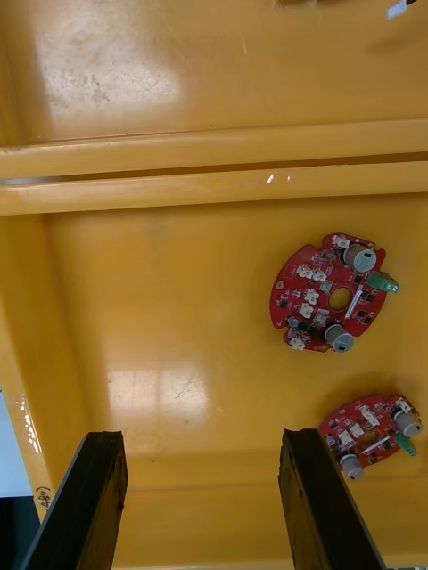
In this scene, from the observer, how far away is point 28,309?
0.227 m

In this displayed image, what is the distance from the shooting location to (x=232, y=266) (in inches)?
10.08

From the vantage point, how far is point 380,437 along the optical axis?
0.987 feet

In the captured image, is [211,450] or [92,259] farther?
[211,450]

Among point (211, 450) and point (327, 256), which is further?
point (211, 450)

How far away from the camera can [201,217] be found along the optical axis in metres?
0.244

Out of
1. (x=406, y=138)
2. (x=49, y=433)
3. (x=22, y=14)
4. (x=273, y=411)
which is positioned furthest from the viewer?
(x=273, y=411)

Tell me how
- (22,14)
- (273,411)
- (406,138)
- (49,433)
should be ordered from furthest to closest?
(273,411)
(49,433)
(22,14)
(406,138)

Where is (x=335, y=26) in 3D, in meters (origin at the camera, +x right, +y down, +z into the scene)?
(0.078, -0.150, 0.208)

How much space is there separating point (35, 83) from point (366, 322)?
284 millimetres

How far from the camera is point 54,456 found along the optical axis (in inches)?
9.80

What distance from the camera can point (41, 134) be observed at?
0.748 ft

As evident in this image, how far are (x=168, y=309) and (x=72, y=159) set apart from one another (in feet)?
0.431

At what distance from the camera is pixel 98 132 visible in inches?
8.96

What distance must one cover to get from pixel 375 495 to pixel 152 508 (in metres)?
0.203

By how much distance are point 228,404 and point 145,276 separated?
0.432 feet

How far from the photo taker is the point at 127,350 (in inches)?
11.00

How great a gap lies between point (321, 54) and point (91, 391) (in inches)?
11.72

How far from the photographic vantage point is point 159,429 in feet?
1.004

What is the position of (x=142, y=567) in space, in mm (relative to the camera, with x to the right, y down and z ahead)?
(-51, 233, 276)

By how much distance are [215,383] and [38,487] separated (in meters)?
0.147

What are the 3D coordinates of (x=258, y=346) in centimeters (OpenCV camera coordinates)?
(4.2, 5.5, 27.8)

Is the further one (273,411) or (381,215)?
(273,411)
